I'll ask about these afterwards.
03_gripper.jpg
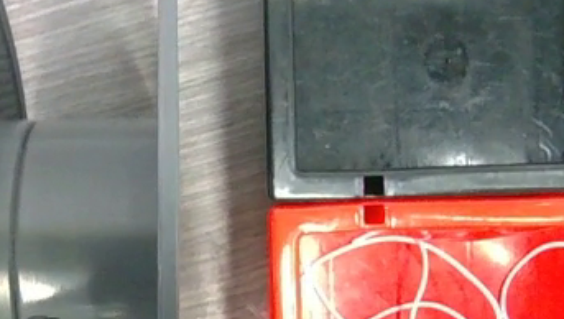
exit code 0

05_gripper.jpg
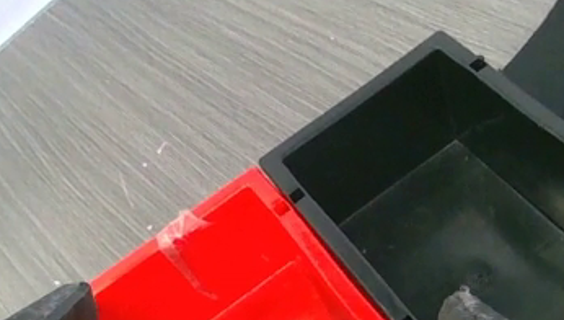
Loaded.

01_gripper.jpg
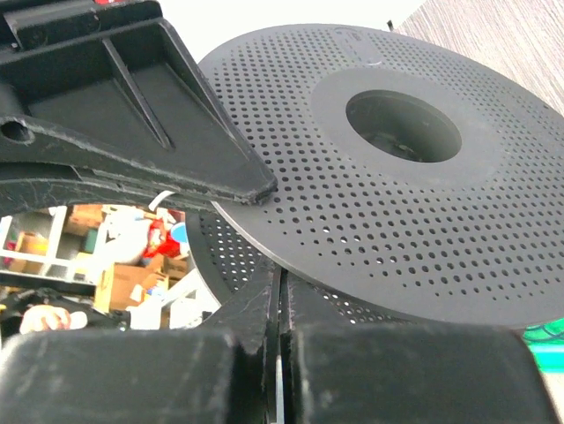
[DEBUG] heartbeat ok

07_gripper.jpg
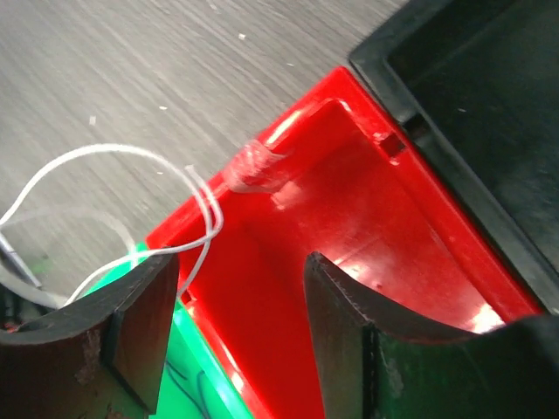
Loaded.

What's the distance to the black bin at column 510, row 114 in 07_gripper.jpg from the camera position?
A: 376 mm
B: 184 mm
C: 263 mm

B: 184 mm

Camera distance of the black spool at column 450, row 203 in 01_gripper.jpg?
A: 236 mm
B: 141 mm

B: 141 mm

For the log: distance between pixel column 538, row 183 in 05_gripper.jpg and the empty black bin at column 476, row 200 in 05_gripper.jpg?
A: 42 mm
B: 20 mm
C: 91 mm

A: 42 mm

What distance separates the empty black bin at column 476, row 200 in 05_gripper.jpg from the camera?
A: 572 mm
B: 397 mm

B: 397 mm

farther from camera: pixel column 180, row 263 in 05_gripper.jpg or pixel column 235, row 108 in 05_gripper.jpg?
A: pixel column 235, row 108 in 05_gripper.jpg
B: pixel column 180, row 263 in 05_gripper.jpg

A: pixel column 235, row 108 in 05_gripper.jpg

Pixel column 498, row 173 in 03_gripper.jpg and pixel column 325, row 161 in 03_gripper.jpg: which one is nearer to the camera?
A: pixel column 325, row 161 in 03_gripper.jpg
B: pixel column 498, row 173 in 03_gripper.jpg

B: pixel column 498, row 173 in 03_gripper.jpg

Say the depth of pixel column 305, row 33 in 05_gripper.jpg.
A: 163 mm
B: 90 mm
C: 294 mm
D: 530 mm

D: 530 mm

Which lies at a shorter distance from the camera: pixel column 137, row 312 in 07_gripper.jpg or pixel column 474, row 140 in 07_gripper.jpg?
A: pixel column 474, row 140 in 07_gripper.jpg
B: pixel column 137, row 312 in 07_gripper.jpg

B: pixel column 137, row 312 in 07_gripper.jpg

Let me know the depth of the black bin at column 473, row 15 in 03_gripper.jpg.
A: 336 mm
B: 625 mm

A: 336 mm

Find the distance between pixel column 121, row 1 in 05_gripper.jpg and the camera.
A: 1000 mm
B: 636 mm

B: 636 mm

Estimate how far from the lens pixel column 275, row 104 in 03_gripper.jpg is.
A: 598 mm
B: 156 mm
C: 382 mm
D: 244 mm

D: 244 mm

